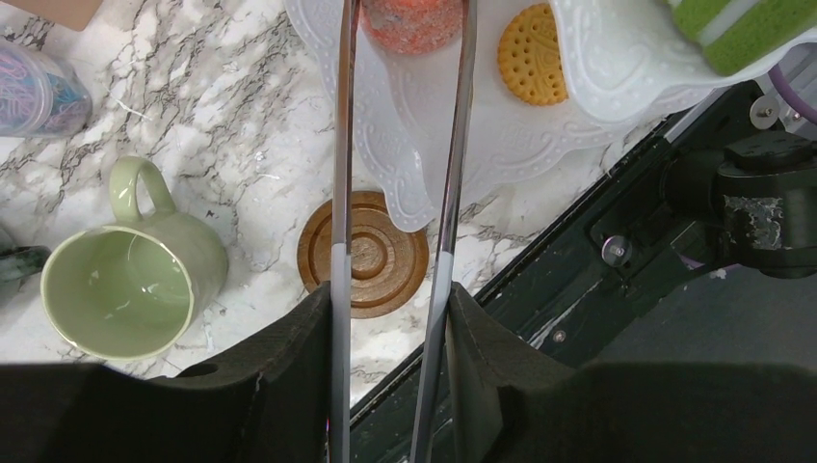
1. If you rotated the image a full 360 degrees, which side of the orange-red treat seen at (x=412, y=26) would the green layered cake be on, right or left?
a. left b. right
b
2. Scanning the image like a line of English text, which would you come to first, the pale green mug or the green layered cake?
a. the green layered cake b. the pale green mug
b
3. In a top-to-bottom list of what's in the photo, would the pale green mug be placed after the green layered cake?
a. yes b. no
a
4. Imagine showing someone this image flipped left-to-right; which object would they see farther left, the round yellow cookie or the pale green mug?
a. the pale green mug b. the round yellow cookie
b
